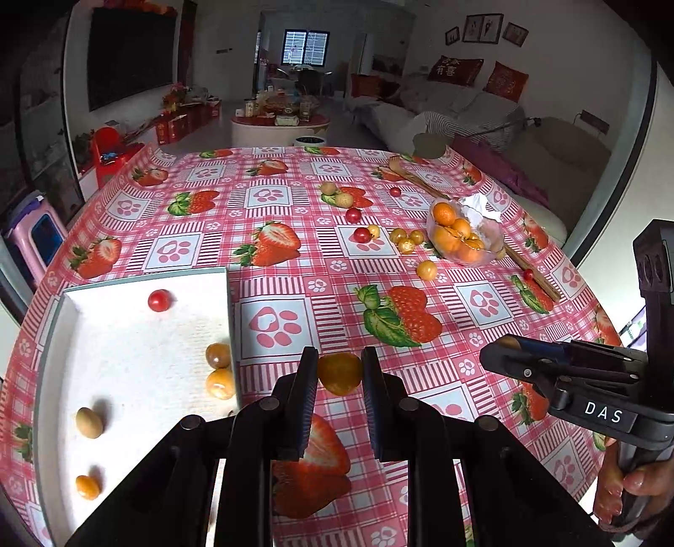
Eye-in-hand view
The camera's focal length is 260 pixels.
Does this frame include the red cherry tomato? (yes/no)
Yes.
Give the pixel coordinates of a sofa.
(x=484, y=113)
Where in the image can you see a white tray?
(x=126, y=358)
